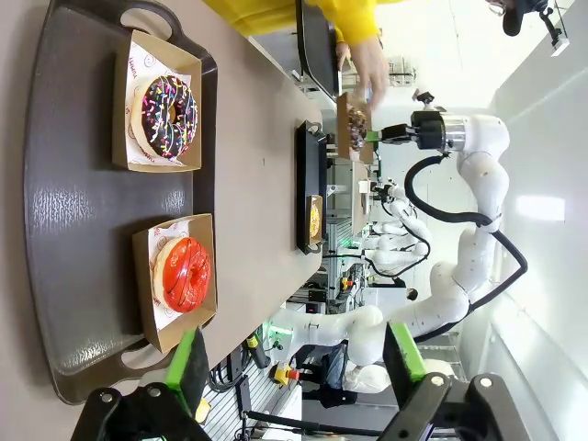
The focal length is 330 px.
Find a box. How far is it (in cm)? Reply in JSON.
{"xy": [176, 59], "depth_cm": 35.8}
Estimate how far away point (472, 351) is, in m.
3.862
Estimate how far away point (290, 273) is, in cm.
88.1
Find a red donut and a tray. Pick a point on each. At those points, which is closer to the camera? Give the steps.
Red donut: at (182, 268), depth ≈ 36.8 cm
Tray: at (86, 204), depth ≈ 27.4 cm
Depths: 27.4 < 36.8
Closer to the camera: tray
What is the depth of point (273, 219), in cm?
75.5
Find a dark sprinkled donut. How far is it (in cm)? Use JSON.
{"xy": [168, 137], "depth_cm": 33.0}
